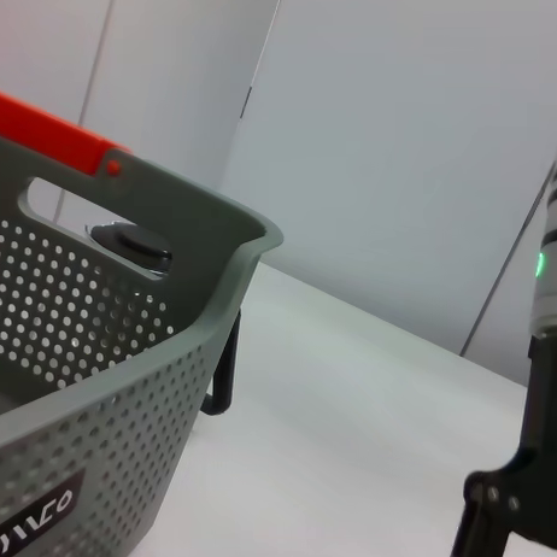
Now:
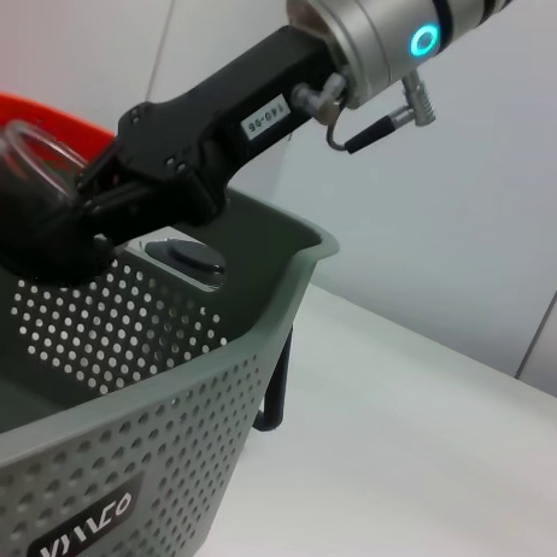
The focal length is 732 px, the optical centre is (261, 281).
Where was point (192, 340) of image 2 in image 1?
[138, 328]
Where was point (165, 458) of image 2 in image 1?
[108, 453]
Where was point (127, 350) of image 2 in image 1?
[73, 337]
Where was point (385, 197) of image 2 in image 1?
[335, 176]
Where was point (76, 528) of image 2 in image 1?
[16, 527]
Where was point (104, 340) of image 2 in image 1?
[49, 327]
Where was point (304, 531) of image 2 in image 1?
[250, 512]
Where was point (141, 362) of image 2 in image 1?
[87, 349]
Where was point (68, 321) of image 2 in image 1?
[11, 307]
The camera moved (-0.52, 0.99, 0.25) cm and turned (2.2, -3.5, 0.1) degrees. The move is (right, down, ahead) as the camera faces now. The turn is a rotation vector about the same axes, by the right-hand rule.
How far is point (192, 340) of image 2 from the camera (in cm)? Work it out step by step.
In image 1: (138, 328)
Lens distortion: small
Without the rotation = (138, 328) rotated by (-2.2, 3.5, -0.1) degrees = (183, 356)
Shift in y = 356 − 340 = 16 px
Pixels from centre = 356 − 281 = 75 px
Depth = (focal length × move down − pixels from centre × move ahead) ÷ shift = (732 × 0.99 − 75 × 0.25) ÷ 16 = (724.68 − 18.75) ÷ 16 = 705.93 ÷ 16 = 44.1 cm
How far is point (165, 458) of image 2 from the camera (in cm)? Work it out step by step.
In image 1: (108, 453)
Lens distortion: small
Without the rotation = (108, 453) rotated by (-2.2, 3.5, -0.1) degrees = (153, 481)
Shift in y = 481 − 458 = 23 px
Pixels from centre = 481 − 281 = 200 px
Depth = (focal length × move down − pixels from centre × move ahead) ÷ shift = (732 × 0.99 − 200 × 0.25) ÷ 23 = (724.68 − 50) ÷ 23 = 674.68 ÷ 23 = 29.3 cm
